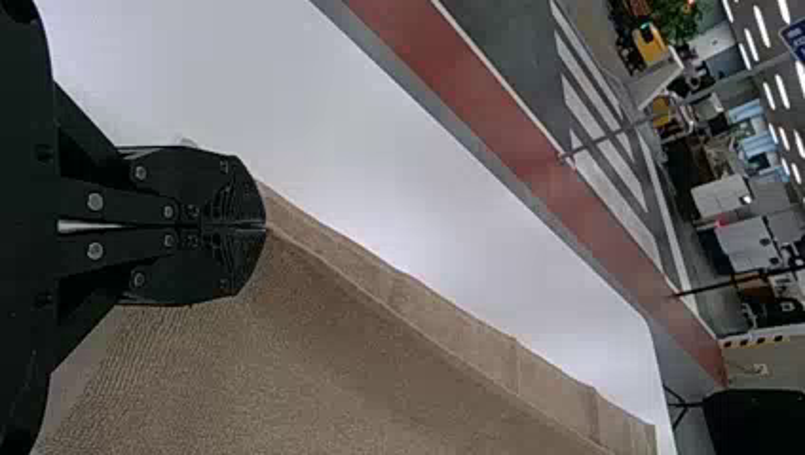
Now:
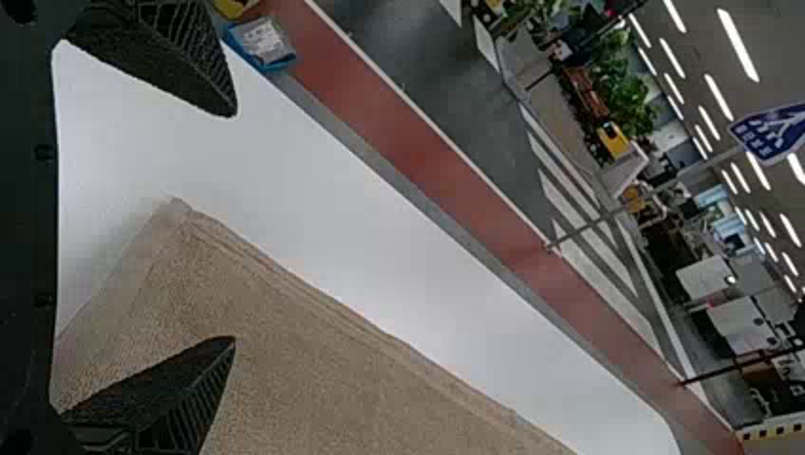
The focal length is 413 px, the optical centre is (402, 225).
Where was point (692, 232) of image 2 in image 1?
[716, 149]
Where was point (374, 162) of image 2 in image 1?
[386, 59]
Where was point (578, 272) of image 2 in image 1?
[589, 184]
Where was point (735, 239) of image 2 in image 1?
[761, 159]
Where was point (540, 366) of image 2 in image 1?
[529, 266]
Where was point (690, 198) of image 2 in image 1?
[721, 112]
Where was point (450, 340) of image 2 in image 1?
[441, 236]
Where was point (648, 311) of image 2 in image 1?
[655, 227]
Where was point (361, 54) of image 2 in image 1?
out of view
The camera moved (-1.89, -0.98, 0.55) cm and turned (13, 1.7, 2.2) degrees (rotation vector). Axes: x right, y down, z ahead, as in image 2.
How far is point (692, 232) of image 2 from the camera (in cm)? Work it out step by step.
Match in image 1: (716, 149)
Lens distortion: small
Without the rotation = (716, 149) rotated by (-13, -1.7, -2.2) degrees = (690, 233)
Shift in x = 690 - 692 = -2 px, too small to triangulate
Depth ≈ 749.5 cm
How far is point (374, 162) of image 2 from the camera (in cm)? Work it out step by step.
Match in image 1: (386, 59)
Lens distortion: small
Without the rotation = (386, 59) rotated by (-13, -1.7, -2.2) degrees = (371, 161)
Shift in x = 371 - 374 = -3 px, too small to triangulate
Depth ≈ 220.3 cm
